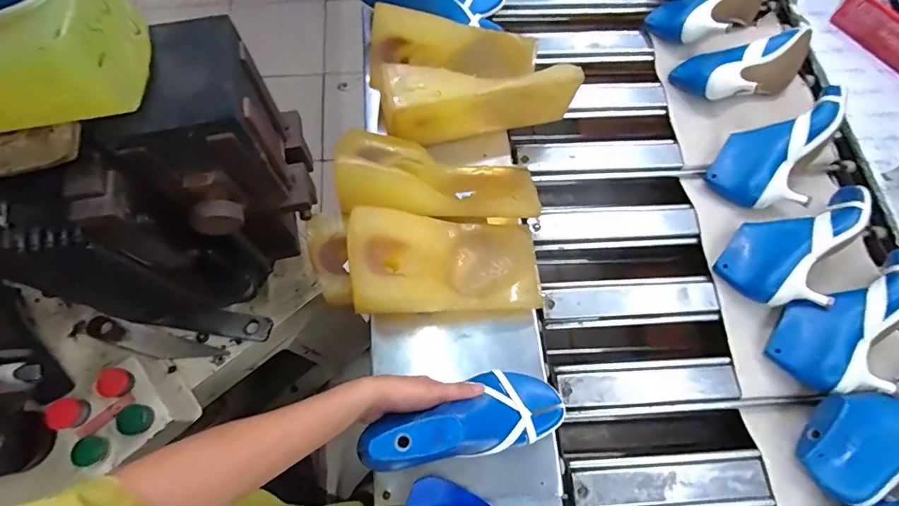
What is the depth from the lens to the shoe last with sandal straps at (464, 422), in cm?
53.7
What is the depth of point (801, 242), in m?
0.65
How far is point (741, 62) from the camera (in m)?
0.78
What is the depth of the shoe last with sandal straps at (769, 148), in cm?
74.5
